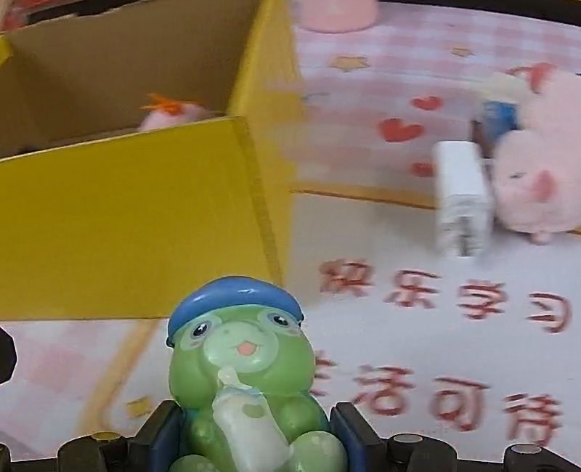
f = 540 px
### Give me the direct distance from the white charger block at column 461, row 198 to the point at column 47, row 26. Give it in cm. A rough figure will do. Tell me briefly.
34 cm

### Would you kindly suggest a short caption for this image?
A green toy in a blue cap between gripper fingers, beside a yellow box.

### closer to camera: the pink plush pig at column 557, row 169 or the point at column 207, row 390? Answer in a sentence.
The point at column 207, row 390 is closest.

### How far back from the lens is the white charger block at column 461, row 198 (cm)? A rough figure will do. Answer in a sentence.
It's about 27 cm away.

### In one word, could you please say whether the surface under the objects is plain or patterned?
Patterned

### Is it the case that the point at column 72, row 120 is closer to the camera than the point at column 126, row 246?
No

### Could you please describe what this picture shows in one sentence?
A gripper is at a green toy figure with a blue cap, near an open yellow box, a white block-shaped object and a pink plush toy, on a surface printed with red Chinese characters and hearts.

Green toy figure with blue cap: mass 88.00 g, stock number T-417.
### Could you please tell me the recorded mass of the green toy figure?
88.00 g

